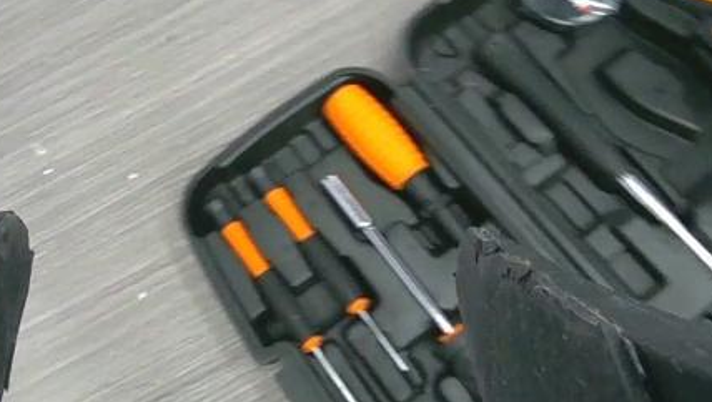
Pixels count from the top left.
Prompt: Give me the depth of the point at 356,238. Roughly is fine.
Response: The point at 356,238 has a depth from the camera of 38 cm.

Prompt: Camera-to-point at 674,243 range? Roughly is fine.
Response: From where the picture was taken, the point at 674,243 is about 37 cm away.

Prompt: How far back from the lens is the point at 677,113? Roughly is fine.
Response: Relative to the camera, the point at 677,113 sits at a depth of 40 cm.

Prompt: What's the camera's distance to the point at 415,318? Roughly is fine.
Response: The distance between the lens and the point at 415,318 is 37 cm.

